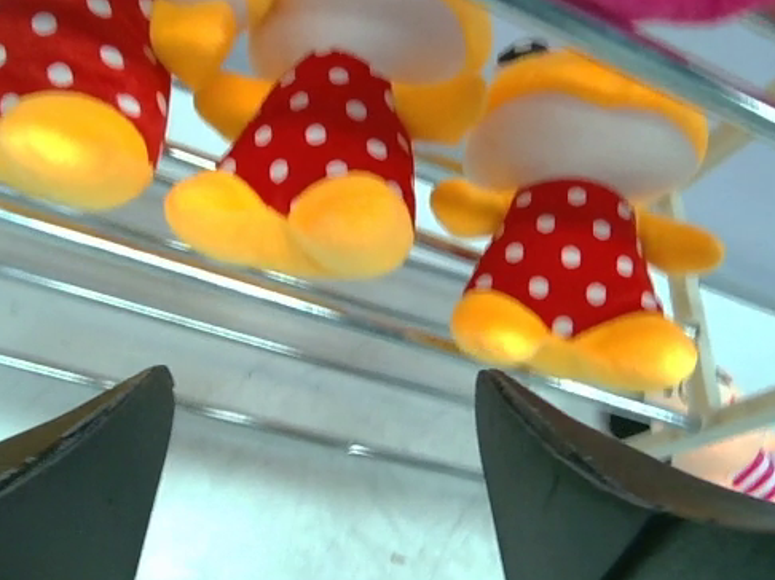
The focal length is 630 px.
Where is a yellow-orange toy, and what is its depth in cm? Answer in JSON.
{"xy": [576, 145], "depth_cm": 28.2}
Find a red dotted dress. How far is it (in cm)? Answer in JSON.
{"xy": [61, 26], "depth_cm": 21.6}
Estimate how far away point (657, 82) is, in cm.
15.5
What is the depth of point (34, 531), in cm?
8.5
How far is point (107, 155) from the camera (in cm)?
20.4
